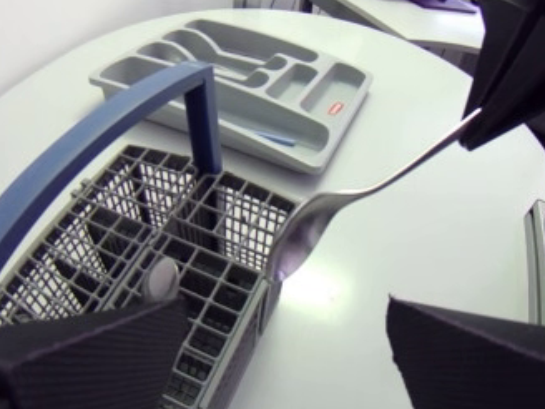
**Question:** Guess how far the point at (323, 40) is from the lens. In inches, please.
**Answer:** 30 in

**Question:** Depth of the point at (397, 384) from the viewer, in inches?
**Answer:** 11 in

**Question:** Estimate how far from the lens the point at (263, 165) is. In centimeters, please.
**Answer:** 46 cm

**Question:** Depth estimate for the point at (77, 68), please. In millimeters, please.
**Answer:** 610 mm

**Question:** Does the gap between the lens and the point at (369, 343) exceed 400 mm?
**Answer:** no

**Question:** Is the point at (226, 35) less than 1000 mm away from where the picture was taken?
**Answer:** yes

